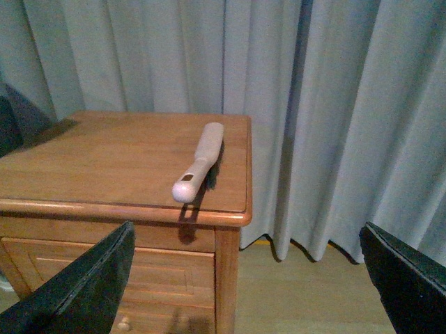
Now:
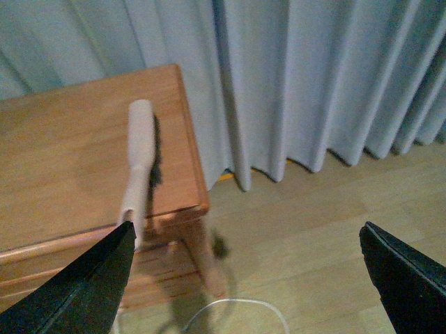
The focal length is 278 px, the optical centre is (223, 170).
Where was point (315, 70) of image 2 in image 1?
[374, 153]
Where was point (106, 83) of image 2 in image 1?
[188, 116]
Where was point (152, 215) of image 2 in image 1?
[199, 209]
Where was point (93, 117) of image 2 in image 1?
[169, 135]
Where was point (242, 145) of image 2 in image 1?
[287, 208]
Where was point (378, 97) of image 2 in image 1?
[439, 195]
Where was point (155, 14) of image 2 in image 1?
[244, 73]
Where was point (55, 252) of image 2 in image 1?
[104, 220]
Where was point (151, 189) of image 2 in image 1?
[204, 188]
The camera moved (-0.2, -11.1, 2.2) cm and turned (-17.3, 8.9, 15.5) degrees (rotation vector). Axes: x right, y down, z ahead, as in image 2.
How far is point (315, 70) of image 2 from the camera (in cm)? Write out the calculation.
Same point in image 1: (374, 153)
Lens distortion: small
Corrected for the turn = (374, 153) rotated by (17.3, -8.9, -15.5) degrees = (311, 34)
Disparity in y = 34 - 70 = -36 px
Pixels from centre = 34 - 170 = -136 px
Depth = (focal length * move down - pixels from centre * move ahead) / disparity = (278 * (-11.1) - (-136) * 2.2) / (-36) = (-3085.8 - (-299.2)) / (-36) = -2786.6 / (-36) = 77.4 cm
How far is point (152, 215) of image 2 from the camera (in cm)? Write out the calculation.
Same point in image 1: (199, 209)
Lens distortion: small
Corrected for the turn = (199, 209) rotated by (17.3, -8.9, -15.5) degrees = (155, 136)
Disparity in y = 136 - 215 = -79 px
Pixels from centre = 136 - 170 = -34 px
Depth = (focal length * move down - pixels from centre * move ahead) / disparity = (278 * (-11.1) - (-34) * 2.2) / (-79) = (-3085.8 - (-74.8)) / (-79) = -3011 / (-79) = 38.1 cm
